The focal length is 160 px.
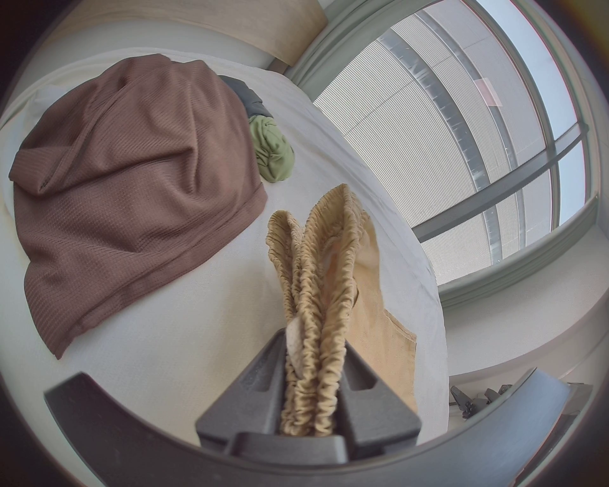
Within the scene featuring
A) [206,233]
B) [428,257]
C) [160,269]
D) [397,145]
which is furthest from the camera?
[428,257]

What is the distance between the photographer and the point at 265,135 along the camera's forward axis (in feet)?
0.75

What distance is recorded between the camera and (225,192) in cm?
15.4

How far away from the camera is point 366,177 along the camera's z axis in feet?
2.41

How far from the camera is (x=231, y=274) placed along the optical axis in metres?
0.15

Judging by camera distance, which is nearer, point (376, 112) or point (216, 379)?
point (216, 379)

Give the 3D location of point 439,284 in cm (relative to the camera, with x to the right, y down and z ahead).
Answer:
(145.8, 44.0, 144.9)

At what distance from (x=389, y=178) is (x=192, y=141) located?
1333mm

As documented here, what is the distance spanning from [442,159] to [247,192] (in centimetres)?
140.3

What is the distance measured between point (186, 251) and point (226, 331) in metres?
0.08

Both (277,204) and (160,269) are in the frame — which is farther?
(277,204)

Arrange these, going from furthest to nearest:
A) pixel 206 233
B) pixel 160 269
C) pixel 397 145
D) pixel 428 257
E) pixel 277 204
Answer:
pixel 428 257 → pixel 397 145 → pixel 277 204 → pixel 206 233 → pixel 160 269

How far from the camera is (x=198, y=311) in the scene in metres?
0.12

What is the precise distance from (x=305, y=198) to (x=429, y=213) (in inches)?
55.93

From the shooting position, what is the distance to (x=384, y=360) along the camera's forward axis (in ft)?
0.75

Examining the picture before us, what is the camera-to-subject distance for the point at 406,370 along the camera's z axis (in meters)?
0.27

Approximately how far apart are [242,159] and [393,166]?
1238 mm

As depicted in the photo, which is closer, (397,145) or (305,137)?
(305,137)

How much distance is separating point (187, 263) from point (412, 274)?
0.76m

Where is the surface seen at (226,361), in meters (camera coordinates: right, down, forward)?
(-0.067, 0.101, 0.115)

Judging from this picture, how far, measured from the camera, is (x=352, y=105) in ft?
2.85

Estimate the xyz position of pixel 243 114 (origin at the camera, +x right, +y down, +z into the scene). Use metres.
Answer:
(-0.092, -0.196, 0.200)

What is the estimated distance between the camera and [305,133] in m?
0.43
